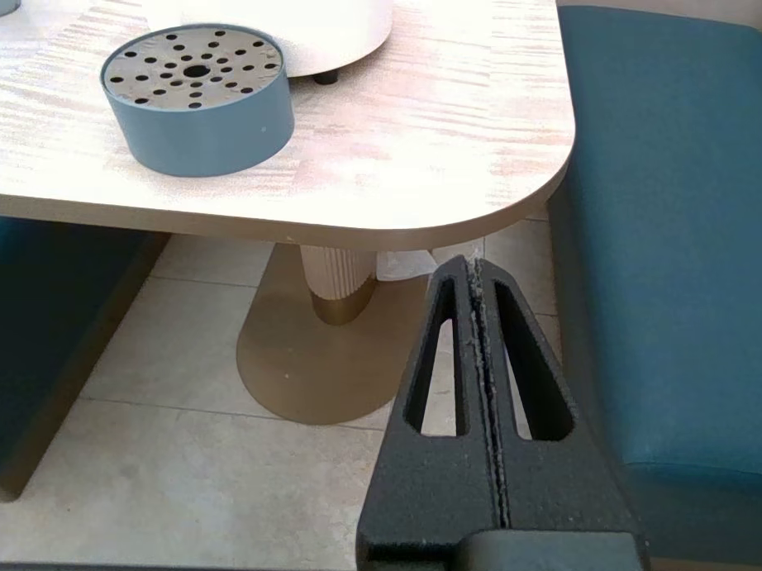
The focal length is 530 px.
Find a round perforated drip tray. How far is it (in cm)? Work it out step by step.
Position in the image: (197, 67)
Endpoints: (103, 75), (282, 60)
Apparent size = √((282 − 103)² + (75 − 60)²) = 180 px
Physical size ≈ 11.9 cm
Depth = focal length × physical size ÷ apparent size = 530 × 11.9 ÷ 180 = 35.0 cm
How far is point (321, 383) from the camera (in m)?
1.098
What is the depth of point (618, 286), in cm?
71.5
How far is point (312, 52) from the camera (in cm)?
41.6
